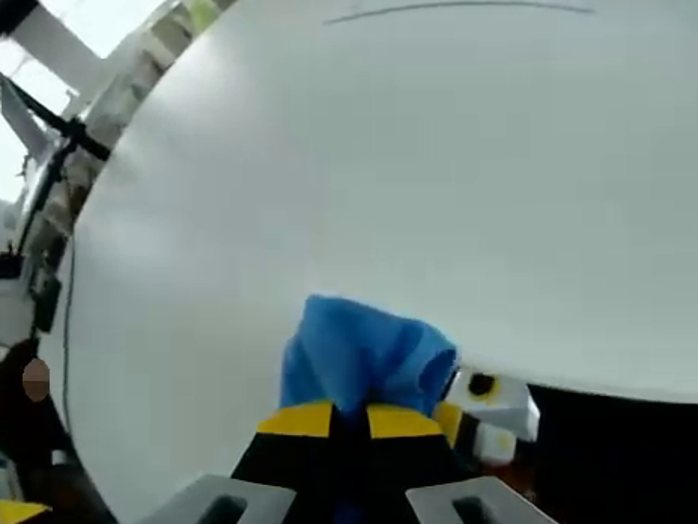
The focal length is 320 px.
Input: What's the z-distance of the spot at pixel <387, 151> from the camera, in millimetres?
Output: Its depth is about 185 millimetres.
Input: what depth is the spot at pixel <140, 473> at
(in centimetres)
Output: The depth is 17.2 centimetres.
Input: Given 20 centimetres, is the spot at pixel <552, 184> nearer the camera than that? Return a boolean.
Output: true
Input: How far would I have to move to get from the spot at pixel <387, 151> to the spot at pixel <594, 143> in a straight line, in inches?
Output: approx 5.1 inches
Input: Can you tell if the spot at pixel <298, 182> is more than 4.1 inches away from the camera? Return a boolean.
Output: true
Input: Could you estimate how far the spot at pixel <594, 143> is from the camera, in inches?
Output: 5.2 inches from the camera.
